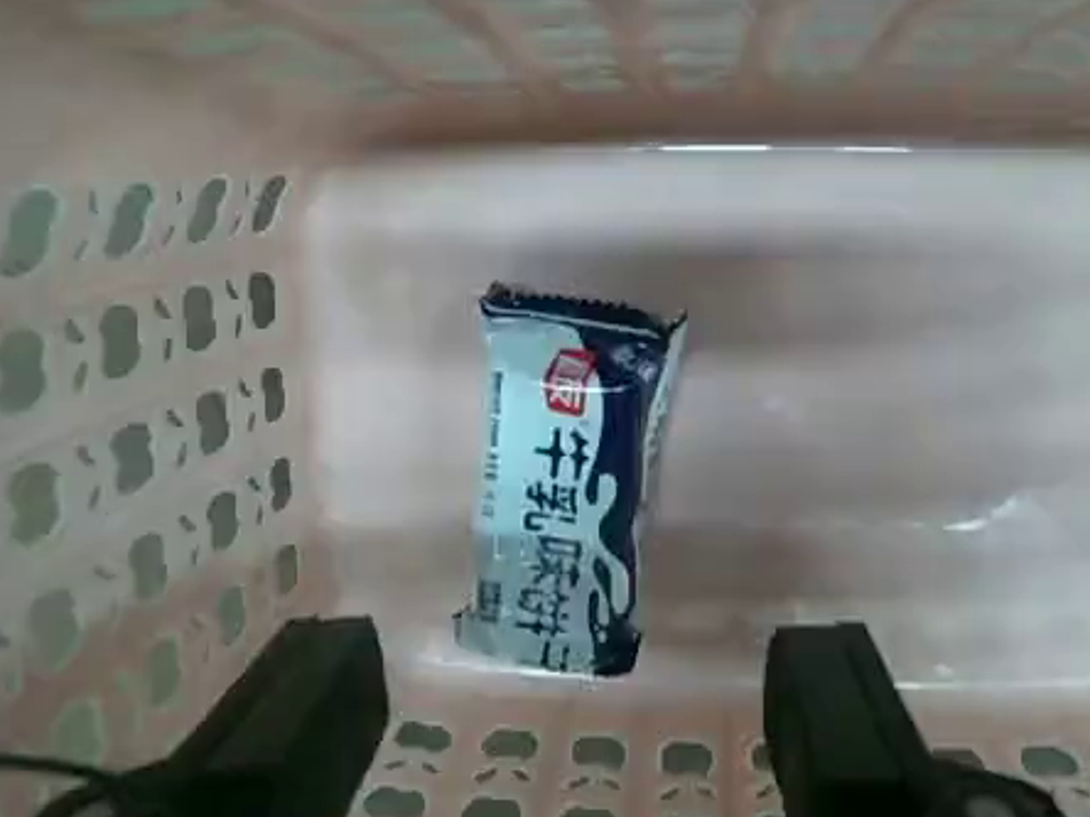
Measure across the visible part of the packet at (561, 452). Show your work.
Physical span: about 8.9 cm
Edge pixels: (532, 666), (583, 299)
Apparent span = sqrt((583 - 532)^2 + (666 - 299)^2) = 371 px
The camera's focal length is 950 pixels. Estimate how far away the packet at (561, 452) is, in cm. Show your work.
Distance = focal length * physical span / apparent span = 950 * 8.9 / 371 = 22.8 cm
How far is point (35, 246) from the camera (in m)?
0.14
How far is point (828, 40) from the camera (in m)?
0.15
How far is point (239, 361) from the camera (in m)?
0.21
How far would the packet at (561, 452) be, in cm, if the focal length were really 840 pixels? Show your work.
Distance = focal length * physical span / apparent span = 840 * 8.9 / 371 = 20.2 cm
